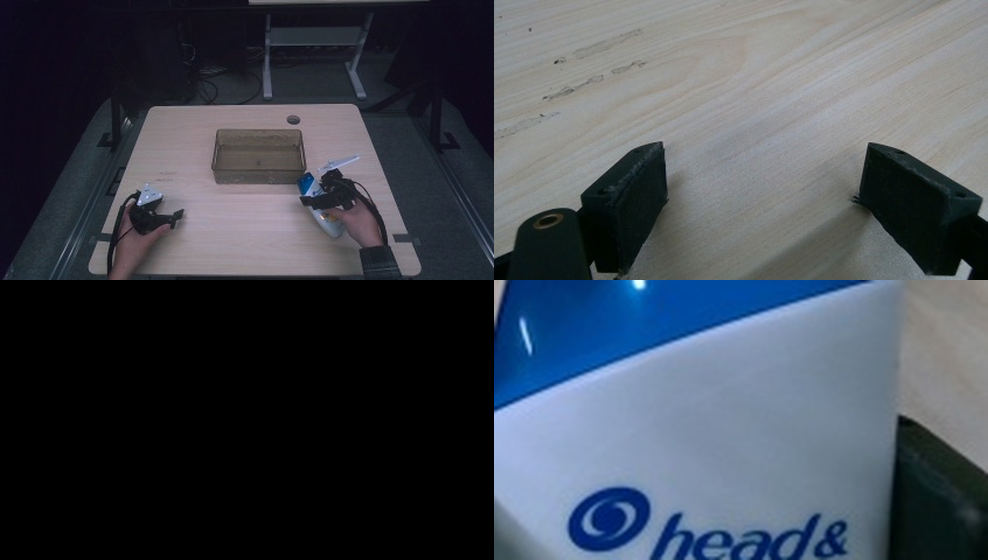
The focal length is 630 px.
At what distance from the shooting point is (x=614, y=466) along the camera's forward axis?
0.072 meters

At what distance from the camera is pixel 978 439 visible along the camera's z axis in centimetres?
17.3

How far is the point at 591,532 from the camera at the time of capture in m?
0.073

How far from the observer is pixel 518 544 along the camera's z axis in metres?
0.074

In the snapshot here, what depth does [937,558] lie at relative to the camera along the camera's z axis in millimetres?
80

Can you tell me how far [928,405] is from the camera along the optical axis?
0.576 ft

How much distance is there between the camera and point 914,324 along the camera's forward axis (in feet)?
0.600

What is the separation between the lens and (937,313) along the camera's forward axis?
184 mm
